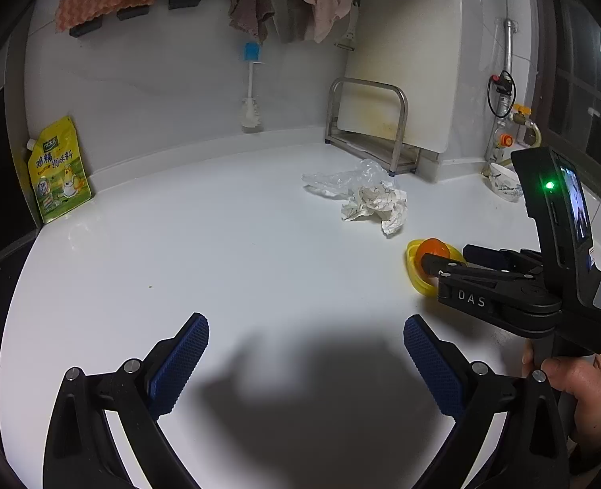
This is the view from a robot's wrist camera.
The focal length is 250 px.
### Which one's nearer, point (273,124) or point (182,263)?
point (182,263)

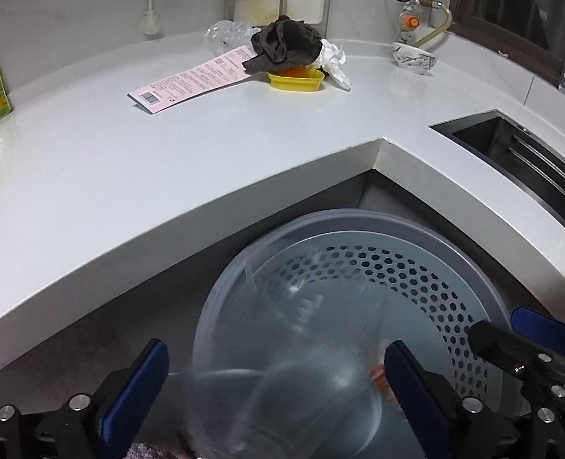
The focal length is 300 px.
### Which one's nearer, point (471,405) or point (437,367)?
point (471,405)

